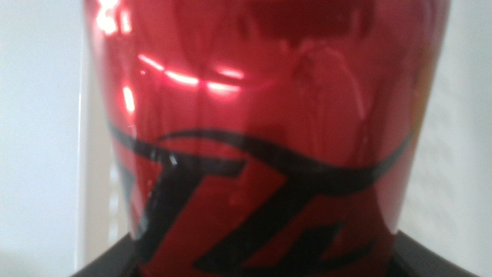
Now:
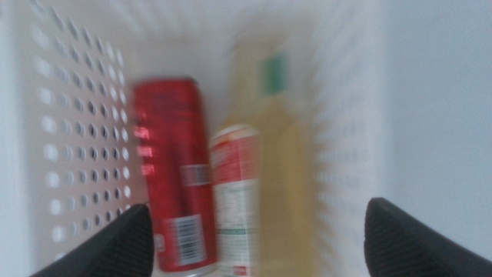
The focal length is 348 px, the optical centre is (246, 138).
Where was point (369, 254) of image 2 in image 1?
on the gripper
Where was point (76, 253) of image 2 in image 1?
on the gripper
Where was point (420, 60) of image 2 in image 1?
out of view
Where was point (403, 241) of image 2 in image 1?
on the gripper
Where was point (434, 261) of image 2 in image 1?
on the gripper
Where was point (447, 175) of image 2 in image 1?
out of view
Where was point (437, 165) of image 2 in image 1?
out of view
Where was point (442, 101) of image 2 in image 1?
out of view
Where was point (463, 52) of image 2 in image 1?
out of view
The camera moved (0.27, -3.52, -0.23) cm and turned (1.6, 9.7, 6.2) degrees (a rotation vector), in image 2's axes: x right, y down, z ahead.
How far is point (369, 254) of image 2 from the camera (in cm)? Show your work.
Same point in image 1: it moves with the camera, so can't triangulate
Depth by eye ≈ 11.6 cm
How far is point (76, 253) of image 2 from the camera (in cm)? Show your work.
Same point in image 1: it moves with the camera, so can't triangulate
Depth by eye ≈ 8.6 cm
